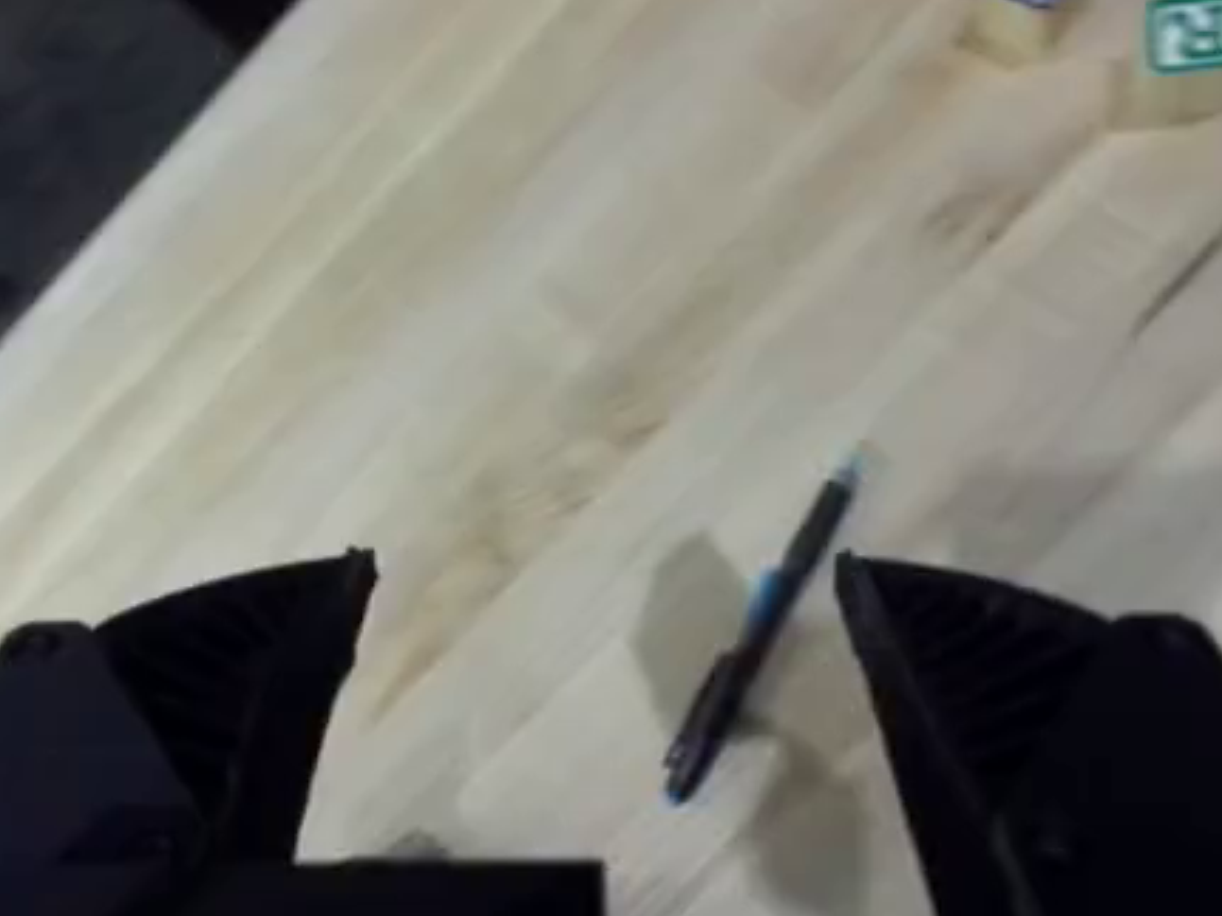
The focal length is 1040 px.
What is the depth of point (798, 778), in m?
0.368
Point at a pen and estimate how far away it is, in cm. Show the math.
Position in the image: (758, 639)
Edge pixels: (670, 799), (848, 453)
Size in pixels = √((848 - 670)² + (799 - 453)²) = 389 px
True size ≈ 14.3 cm
Depth = focal length × true size / size in pixels = 1040 × 14.3 / 389 = 38.2 cm
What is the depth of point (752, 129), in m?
0.431
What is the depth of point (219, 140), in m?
0.541
